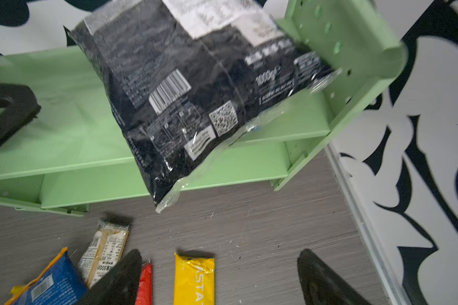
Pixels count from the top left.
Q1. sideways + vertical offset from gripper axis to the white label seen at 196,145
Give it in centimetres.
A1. Left: 2.0 cm, up: 2.7 cm.

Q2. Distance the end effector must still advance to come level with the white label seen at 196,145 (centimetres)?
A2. Around 8.1 cm.

